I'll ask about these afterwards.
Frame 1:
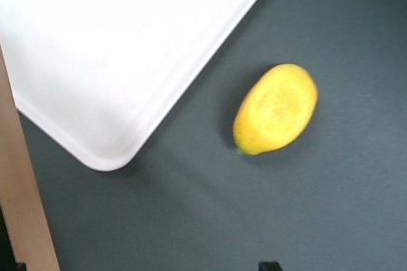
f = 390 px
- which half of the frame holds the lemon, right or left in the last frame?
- right
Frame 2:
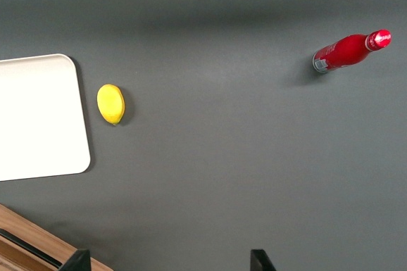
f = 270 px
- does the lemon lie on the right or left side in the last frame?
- left
